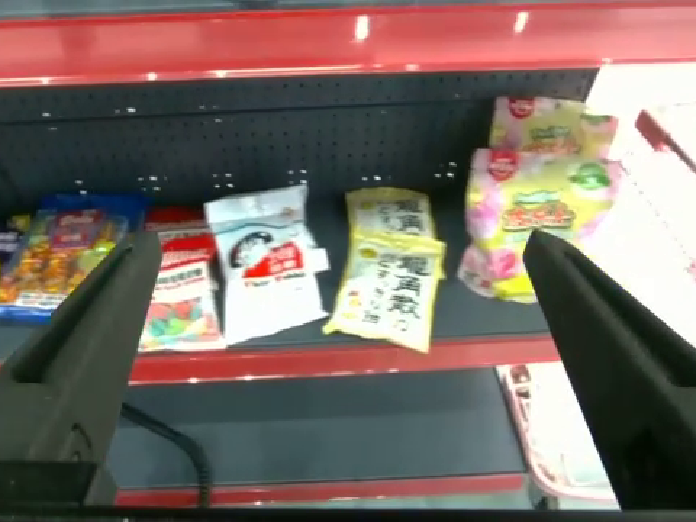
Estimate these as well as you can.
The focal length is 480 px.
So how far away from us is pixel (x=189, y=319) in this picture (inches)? Estimated at 24.1 inches.
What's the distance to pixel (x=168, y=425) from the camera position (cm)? It's about 92.0 centimeters away.
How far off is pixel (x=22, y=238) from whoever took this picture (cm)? Close to 69.8 centimeters.
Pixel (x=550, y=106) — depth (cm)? 69.0 centimeters or so.
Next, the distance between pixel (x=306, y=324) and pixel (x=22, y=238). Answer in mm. Just about 470 millimeters.
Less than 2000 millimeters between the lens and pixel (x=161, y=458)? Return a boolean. true
